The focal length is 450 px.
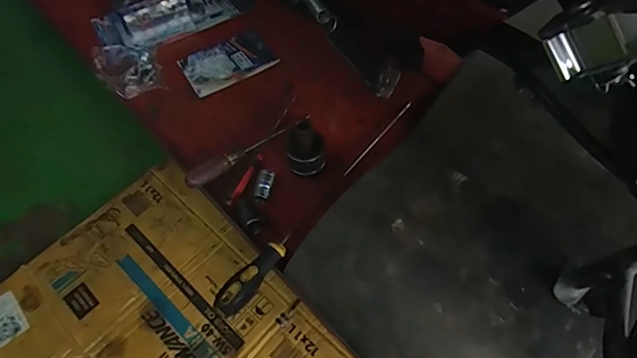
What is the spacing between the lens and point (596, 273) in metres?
0.487

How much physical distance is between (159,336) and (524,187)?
1.729 ft

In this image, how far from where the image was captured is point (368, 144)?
0.612 m

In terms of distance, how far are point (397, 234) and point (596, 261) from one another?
0.218 meters

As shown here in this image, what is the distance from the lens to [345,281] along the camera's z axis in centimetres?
48.7

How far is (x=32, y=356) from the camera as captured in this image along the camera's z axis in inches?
25.04

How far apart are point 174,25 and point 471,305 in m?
0.652

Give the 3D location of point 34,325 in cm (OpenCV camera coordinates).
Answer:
(-41.5, 21.4, 65.4)

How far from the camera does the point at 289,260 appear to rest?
511mm

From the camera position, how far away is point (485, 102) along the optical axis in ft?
2.017

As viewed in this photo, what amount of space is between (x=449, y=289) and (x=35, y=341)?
585mm

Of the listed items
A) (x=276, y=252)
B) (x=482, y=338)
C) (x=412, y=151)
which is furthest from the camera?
(x=412, y=151)

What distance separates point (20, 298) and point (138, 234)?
0.596 feet

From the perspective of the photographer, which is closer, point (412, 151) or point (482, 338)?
point (482, 338)

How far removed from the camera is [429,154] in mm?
585

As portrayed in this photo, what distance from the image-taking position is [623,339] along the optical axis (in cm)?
40.1

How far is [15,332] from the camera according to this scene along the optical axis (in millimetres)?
646

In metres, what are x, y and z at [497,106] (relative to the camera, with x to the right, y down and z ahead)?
(0.245, -0.099, 0.612)

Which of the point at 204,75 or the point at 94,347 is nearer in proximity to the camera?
the point at 94,347

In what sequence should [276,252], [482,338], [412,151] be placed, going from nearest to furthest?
[482,338], [276,252], [412,151]

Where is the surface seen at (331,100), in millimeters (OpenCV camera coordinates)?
(19, -115, 659)

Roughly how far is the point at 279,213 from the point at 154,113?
10.72 inches

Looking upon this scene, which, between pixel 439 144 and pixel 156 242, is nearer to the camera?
pixel 439 144
